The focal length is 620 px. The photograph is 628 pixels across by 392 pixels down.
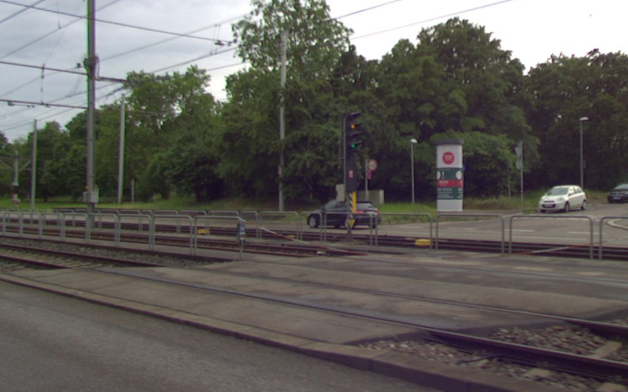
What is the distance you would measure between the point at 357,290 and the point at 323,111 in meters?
31.3

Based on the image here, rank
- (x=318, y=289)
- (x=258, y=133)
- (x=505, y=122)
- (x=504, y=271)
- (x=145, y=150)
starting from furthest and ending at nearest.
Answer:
(x=145, y=150)
(x=505, y=122)
(x=258, y=133)
(x=504, y=271)
(x=318, y=289)

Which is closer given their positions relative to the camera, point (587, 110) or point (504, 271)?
point (504, 271)

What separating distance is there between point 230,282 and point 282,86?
99.1 ft

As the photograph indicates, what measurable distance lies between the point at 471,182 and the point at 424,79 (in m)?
9.25

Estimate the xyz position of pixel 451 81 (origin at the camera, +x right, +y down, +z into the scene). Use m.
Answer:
(11.30, -9.14, 49.69)

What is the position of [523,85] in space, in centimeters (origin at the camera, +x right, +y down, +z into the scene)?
(1796, -928, 5146)

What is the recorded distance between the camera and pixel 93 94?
31950mm

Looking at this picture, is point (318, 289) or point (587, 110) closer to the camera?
point (318, 289)

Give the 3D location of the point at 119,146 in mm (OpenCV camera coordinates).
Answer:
(-21705, -5472, 74104)

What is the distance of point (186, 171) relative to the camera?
49785 mm

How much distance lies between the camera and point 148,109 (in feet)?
247

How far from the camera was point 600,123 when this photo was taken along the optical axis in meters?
54.3

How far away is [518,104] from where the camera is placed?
50570 mm

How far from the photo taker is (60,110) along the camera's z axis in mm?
31047

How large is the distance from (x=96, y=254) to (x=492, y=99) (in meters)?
33.6

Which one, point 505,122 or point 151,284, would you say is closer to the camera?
point 151,284

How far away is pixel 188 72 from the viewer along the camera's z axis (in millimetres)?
78215

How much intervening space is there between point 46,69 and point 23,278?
20020 mm

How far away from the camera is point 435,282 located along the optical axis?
31.9 ft

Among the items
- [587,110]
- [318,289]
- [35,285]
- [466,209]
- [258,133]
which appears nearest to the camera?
[318,289]

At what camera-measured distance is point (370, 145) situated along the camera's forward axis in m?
42.1

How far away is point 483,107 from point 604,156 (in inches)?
474
